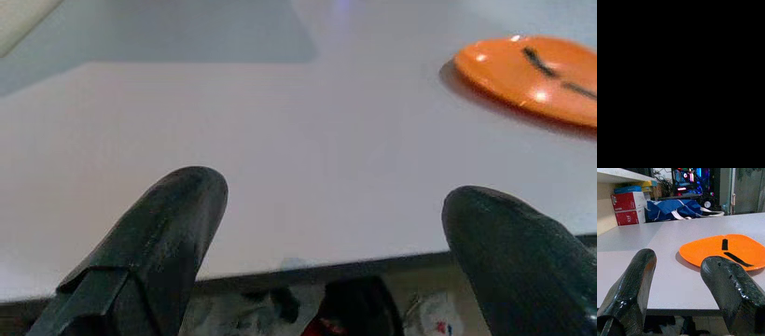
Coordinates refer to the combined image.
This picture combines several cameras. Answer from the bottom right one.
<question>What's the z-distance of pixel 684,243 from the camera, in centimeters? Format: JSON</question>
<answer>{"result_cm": 52.0}</answer>
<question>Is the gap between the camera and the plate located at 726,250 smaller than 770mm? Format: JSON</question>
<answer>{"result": true}</answer>
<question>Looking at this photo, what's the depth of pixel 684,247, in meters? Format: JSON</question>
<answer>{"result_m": 0.459}</answer>
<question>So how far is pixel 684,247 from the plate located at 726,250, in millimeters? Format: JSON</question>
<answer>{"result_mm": 126}</answer>
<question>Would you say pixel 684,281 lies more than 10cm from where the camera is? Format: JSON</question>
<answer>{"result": true}</answer>
